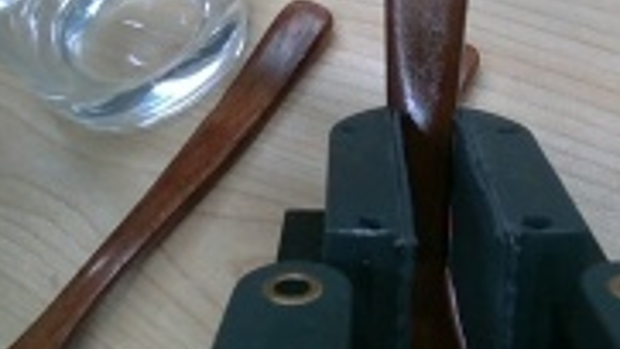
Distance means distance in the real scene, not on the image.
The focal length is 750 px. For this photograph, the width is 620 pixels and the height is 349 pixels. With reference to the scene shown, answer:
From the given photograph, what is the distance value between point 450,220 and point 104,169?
0.396 feet

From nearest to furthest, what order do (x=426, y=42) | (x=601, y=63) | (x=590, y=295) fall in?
(x=590, y=295) → (x=426, y=42) → (x=601, y=63)

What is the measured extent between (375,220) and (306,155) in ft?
0.36

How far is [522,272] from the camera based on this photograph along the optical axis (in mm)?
75

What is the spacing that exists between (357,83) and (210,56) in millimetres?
39

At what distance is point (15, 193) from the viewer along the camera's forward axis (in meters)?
0.20

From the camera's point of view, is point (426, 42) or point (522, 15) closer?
point (426, 42)

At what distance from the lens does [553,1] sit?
0.622 ft

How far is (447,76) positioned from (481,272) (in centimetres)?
2.5

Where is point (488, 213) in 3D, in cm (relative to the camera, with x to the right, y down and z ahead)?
(2.0, 0.4, 8.0)

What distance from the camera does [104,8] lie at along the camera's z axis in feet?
0.54

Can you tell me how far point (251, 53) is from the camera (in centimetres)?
19.6

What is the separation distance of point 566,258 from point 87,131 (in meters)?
0.15

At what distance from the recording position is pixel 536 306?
0.08 m

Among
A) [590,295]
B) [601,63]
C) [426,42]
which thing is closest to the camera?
[590,295]

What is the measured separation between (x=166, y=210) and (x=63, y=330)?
3.4 cm

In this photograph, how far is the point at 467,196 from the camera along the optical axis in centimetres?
8.9

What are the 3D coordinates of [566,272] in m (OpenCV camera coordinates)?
(0.026, 0.010, 0.075)

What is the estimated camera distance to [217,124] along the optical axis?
18.7 centimetres

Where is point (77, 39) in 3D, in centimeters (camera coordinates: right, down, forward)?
(-5.2, -3.0, 16.8)

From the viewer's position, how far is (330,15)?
0.19 m

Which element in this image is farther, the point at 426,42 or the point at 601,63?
the point at 601,63
